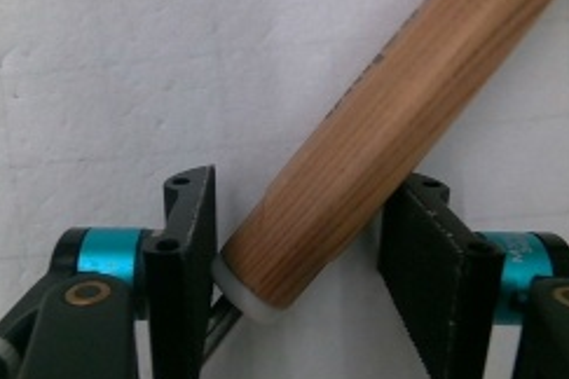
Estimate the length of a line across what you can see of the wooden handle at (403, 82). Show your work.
Actual span ≈ 1.7 cm
Endpoints: (375, 59), (450, 122)
Apparent span = sqrt((450 - 375)^2 + (122 - 59)^2) = 98 px
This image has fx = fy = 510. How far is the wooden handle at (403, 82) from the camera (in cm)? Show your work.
Depth = focal length * actual span / apparent span = 510 * 1.7 / 98 = 8.8 cm
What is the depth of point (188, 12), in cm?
10.3
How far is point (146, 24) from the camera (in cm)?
10.4
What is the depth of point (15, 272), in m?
0.109
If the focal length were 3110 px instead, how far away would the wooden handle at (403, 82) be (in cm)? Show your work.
Depth = focal length * actual span / apparent span = 3110 * 1.7 / 98 = 53.9 cm
